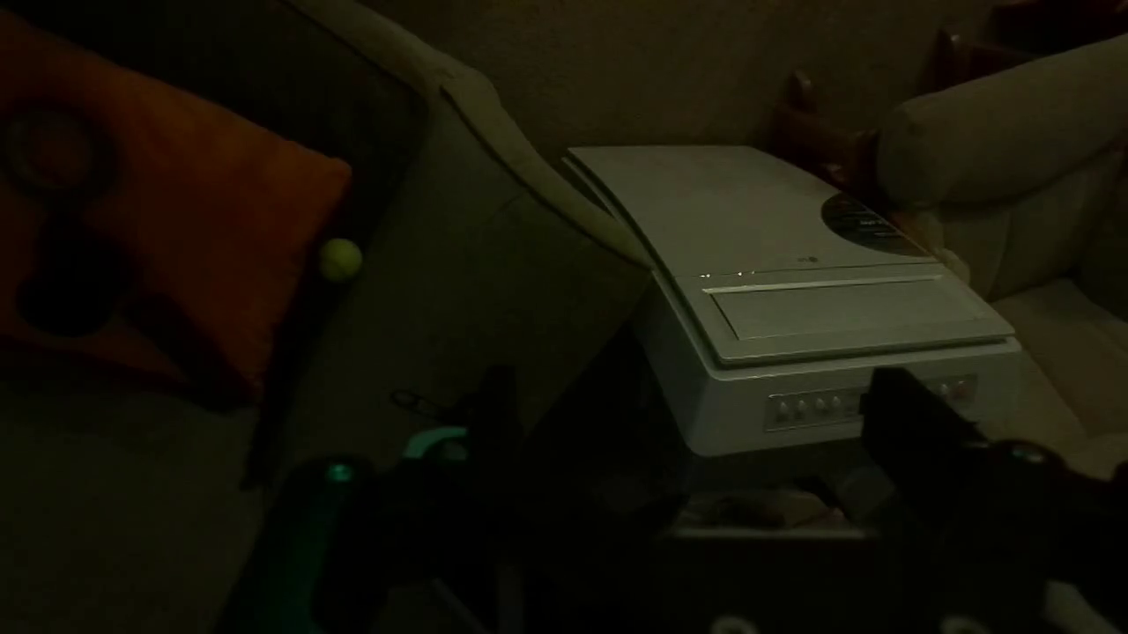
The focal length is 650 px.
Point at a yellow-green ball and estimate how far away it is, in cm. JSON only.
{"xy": [340, 261], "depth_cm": 89.9}
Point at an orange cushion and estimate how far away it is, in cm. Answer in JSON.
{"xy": [195, 202], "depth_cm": 74.6}
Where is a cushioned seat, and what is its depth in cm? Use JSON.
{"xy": [1013, 141], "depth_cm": 109.7}
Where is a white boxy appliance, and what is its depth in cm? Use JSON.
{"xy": [793, 263], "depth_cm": 91.8}
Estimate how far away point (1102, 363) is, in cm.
125.0
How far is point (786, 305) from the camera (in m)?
0.840
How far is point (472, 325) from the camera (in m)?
0.786
